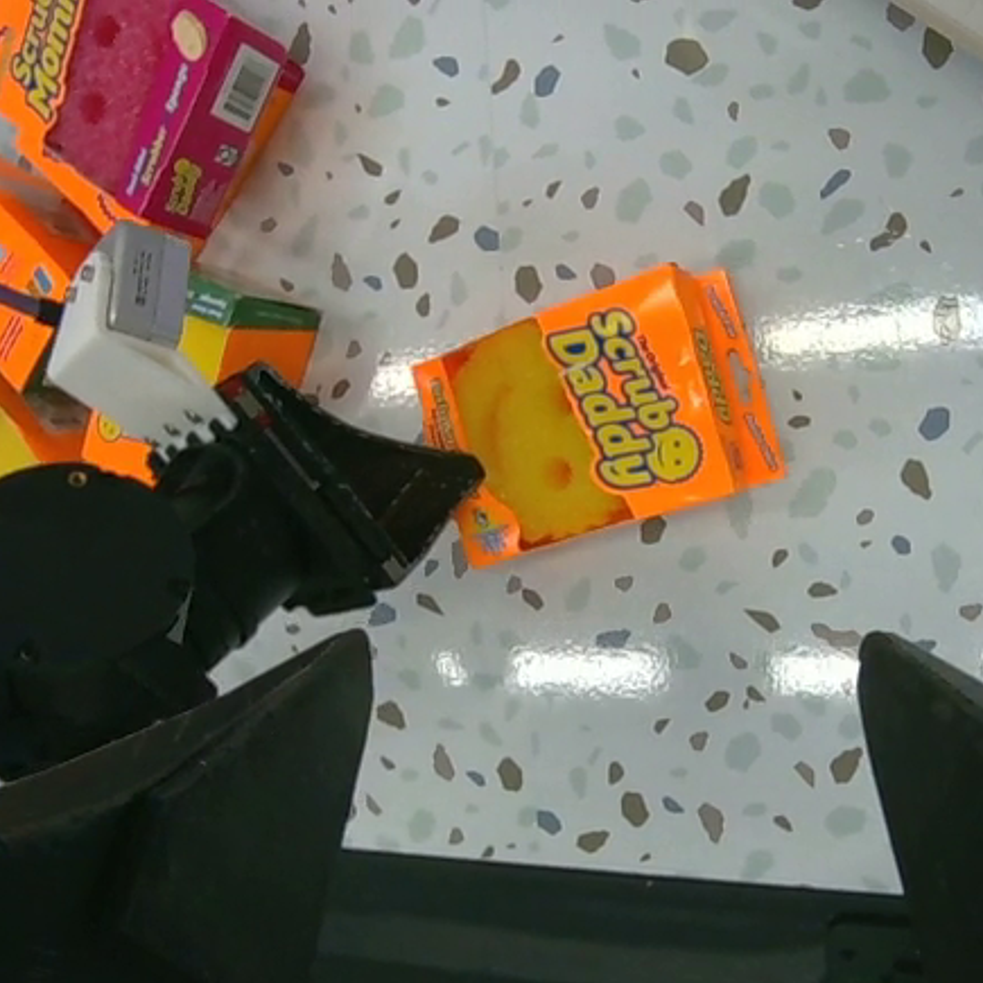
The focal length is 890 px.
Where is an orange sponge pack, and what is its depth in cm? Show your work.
Position in the image: (615, 407)
Endpoints: (473, 453), (755, 361)
Span in the image = √((755 − 473)² + (453 − 361)²) = 297 px
Physical span ≈ 13.8 cm
Depth = focal length × physical span ÷ span in the image = 890 × 13.8 ÷ 297 = 41.4 cm
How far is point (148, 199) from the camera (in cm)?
41.8
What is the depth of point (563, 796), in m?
0.473
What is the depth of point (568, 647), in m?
0.464
